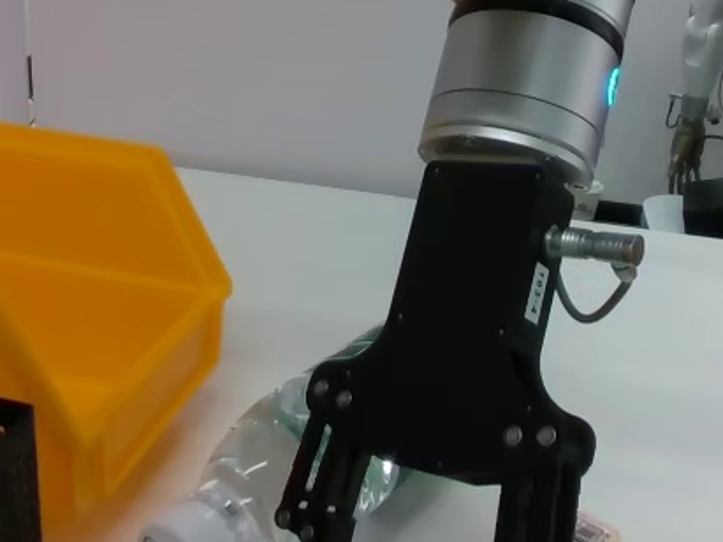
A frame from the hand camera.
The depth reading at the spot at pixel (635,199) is 263.4 cm.
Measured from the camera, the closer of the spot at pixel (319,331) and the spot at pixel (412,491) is the spot at pixel (412,491).
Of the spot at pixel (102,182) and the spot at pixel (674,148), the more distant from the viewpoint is the spot at pixel (674,148).
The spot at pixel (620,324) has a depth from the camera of 61.1 cm.
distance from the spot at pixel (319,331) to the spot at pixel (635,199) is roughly 218.1 cm
